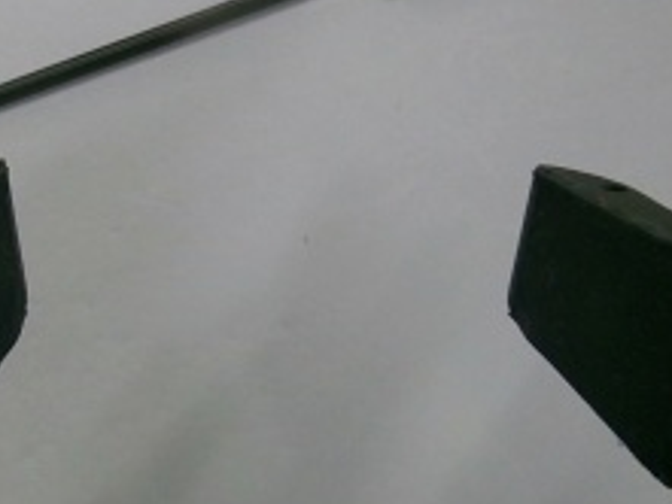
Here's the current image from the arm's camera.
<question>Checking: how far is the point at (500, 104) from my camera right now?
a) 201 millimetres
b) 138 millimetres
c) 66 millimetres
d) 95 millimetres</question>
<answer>a</answer>
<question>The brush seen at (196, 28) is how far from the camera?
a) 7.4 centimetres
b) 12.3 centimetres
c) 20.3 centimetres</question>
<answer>c</answer>
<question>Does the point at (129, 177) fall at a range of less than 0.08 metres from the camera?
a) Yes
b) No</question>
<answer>b</answer>
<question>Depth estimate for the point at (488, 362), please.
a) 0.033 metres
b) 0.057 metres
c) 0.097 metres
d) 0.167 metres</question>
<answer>d</answer>
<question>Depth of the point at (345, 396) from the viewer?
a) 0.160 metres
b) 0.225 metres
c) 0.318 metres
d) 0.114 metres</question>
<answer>a</answer>
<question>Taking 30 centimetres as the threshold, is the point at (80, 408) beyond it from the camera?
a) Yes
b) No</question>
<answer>b</answer>
